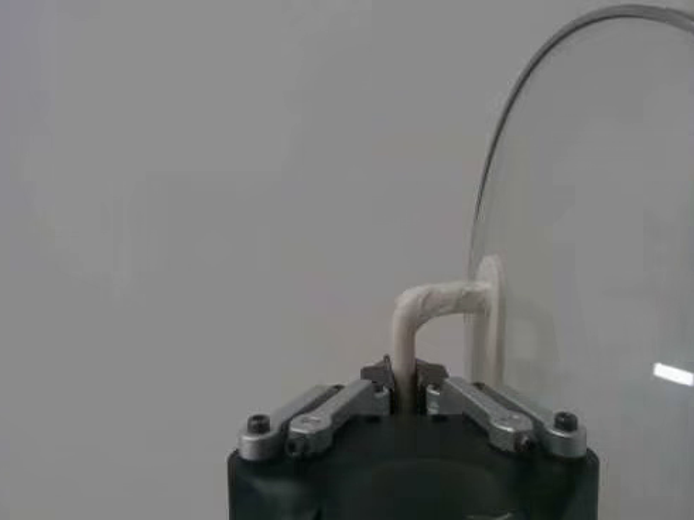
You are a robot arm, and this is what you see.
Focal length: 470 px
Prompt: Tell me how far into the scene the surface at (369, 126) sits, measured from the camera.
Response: It's roughly 489 millimetres from the lens.

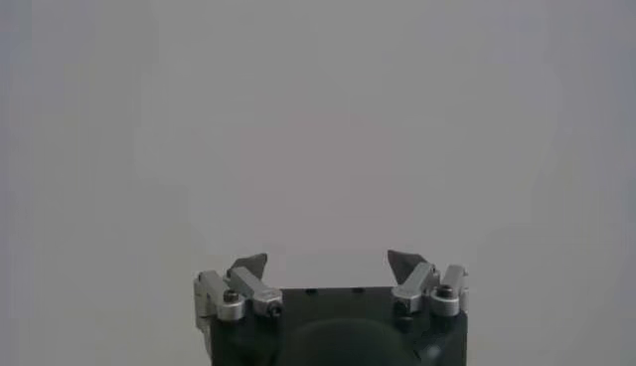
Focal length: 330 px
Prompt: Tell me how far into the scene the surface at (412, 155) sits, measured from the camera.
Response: It's roughly 380 millimetres from the lens.

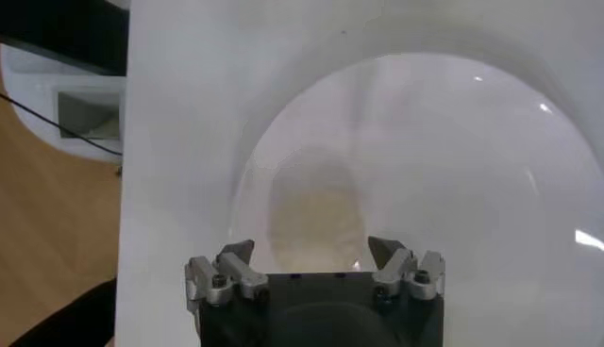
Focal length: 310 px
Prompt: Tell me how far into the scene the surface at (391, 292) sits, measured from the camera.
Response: It's roughly 148 millimetres from the lens.

